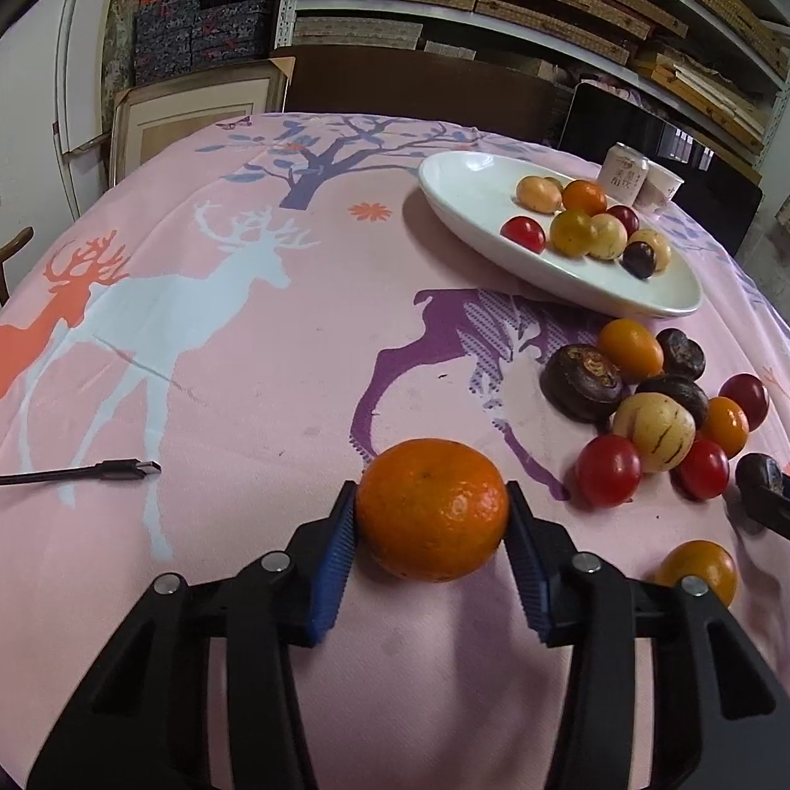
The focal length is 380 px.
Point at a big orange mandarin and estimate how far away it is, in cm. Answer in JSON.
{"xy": [433, 505], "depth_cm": 9.3}
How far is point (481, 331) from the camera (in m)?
0.20
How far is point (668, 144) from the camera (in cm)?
184.7
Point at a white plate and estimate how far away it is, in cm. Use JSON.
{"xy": [470, 188], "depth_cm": 30.4}
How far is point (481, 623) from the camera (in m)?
0.11
